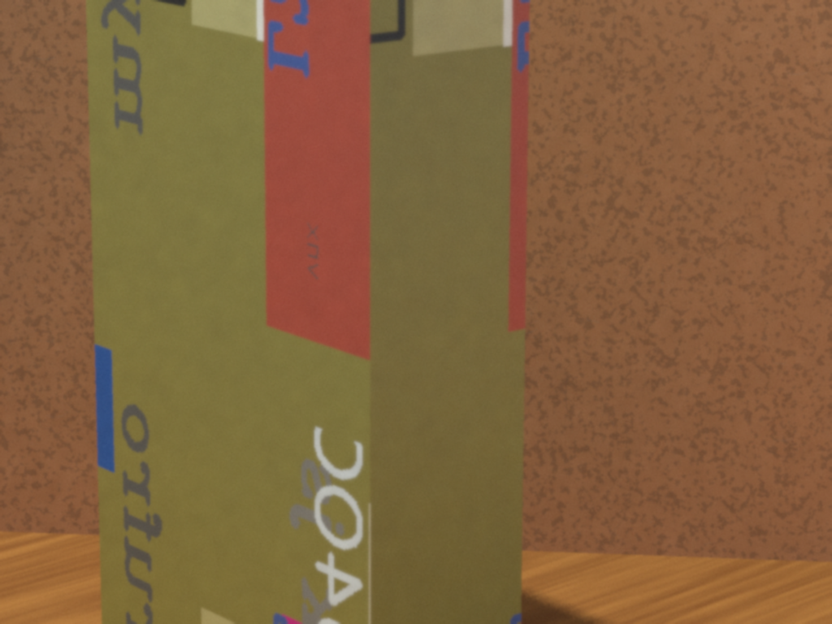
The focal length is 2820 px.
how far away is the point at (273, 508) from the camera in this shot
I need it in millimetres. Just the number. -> 524
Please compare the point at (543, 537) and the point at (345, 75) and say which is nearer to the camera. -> point at (345, 75)
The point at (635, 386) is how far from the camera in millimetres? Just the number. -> 615
